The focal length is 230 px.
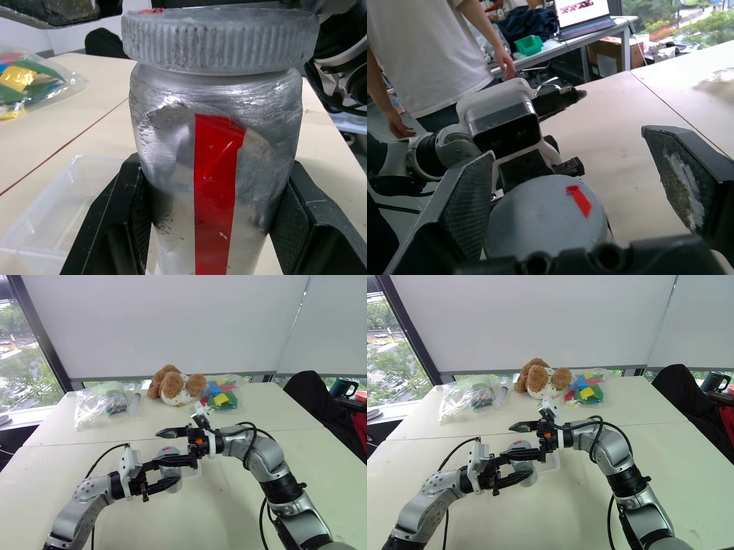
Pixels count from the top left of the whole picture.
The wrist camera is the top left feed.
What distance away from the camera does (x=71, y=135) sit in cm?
32.3

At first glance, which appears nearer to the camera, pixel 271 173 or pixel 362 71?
pixel 271 173

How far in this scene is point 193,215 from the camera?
0.221ft

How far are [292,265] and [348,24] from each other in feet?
0.681

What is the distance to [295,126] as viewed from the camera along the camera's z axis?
0.199ft

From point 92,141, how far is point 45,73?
191 millimetres

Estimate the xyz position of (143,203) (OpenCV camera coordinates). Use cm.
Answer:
(-1.3, 2.1, 7.3)

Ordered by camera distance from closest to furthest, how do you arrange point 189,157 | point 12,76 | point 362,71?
point 189,157 < point 362,71 < point 12,76

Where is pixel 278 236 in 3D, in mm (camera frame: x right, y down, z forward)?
(31, 33, 74)

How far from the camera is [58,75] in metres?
0.420

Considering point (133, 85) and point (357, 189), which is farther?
point (357, 189)

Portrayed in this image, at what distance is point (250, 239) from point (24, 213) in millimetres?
185

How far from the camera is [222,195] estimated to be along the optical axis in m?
0.062

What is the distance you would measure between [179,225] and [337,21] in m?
0.213

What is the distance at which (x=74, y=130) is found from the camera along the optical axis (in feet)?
1.097

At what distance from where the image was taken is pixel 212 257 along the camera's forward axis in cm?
7.6

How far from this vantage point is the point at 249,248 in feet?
0.249
